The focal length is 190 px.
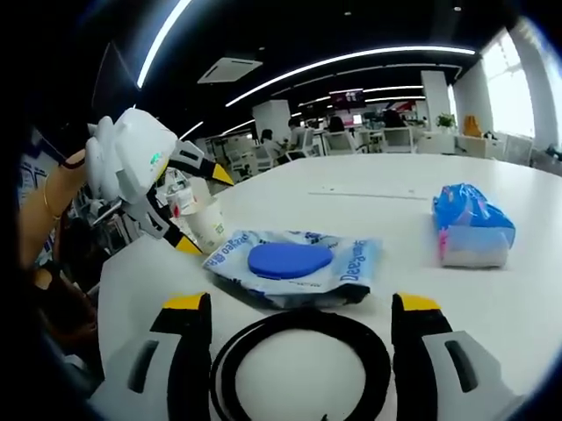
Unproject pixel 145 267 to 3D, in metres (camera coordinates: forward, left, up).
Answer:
(0.291, 0.333, -0.116)

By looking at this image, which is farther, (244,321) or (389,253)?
(389,253)

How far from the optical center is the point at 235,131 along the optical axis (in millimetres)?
4526

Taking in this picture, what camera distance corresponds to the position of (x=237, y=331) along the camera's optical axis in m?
0.152

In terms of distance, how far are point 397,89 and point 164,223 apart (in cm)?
524.3

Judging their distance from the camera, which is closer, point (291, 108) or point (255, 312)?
point (255, 312)

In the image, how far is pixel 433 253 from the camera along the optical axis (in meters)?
0.186

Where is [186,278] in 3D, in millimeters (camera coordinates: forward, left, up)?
(244, 177, -103)

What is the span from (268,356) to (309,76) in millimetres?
4710

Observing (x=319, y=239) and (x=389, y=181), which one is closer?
(x=319, y=239)

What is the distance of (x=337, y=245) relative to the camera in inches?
9.06

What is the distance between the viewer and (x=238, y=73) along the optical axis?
245.4 cm

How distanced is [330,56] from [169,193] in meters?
3.693

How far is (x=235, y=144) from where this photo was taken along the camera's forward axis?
14.415ft

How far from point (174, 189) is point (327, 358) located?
0.363m

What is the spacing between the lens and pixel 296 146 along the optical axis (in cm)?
267.1

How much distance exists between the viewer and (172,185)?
0.303m
